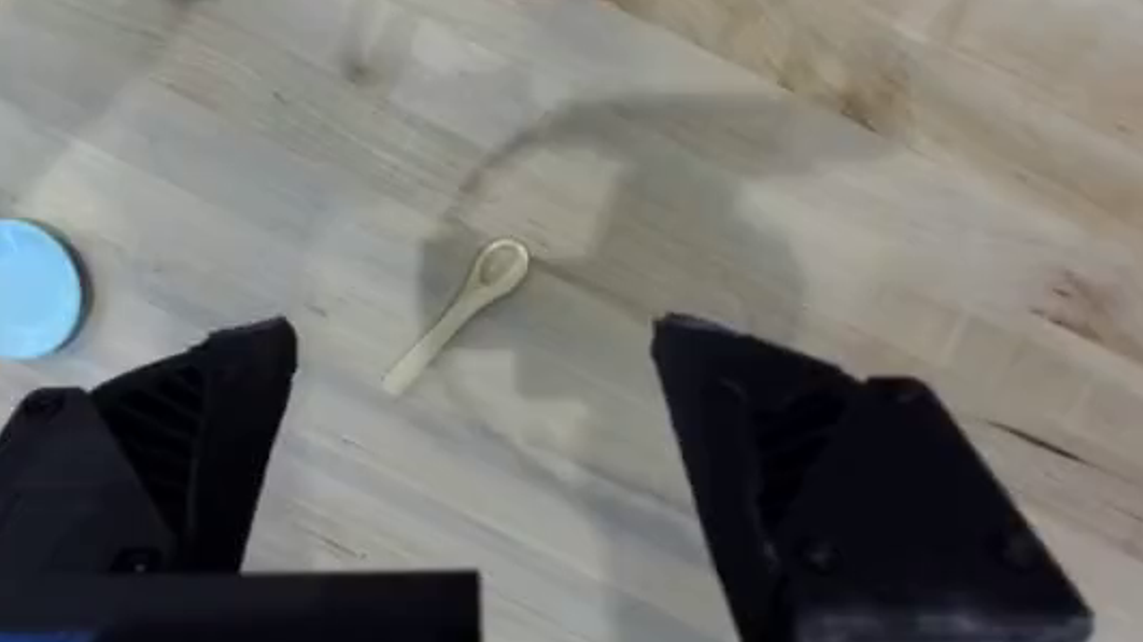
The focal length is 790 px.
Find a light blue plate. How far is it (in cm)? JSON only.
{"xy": [11, 272], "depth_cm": 44.2}
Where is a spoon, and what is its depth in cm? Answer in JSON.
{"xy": [498, 270], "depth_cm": 42.2}
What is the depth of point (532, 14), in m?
0.398
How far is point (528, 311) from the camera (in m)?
0.425
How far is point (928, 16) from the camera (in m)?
0.381
